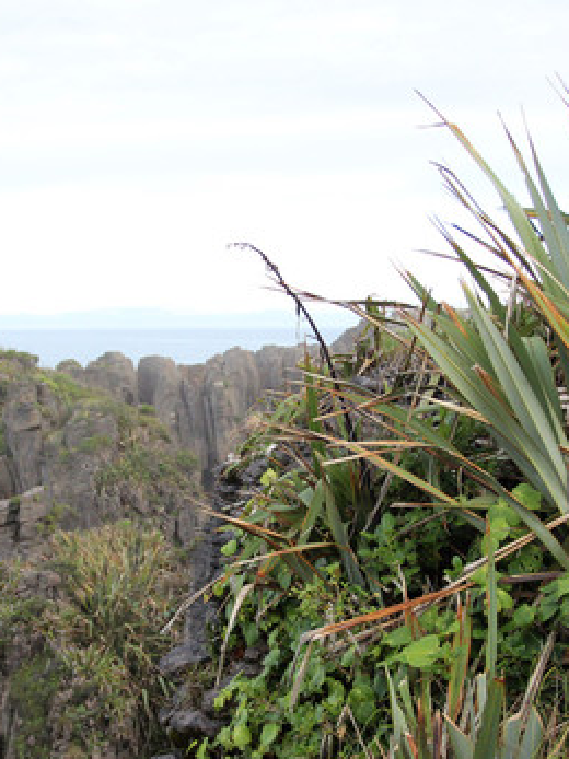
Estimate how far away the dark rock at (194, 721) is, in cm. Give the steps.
Opposite edges: (161, 722), (220, 722)
Actual size ≈ 26.1 cm
Size in the image = 220 - 161 = 59 px
Focal length ≈ 950 px
Depth = focal length × actual size / size in the image = 950 × 26.1 / 59 = 420.3 cm
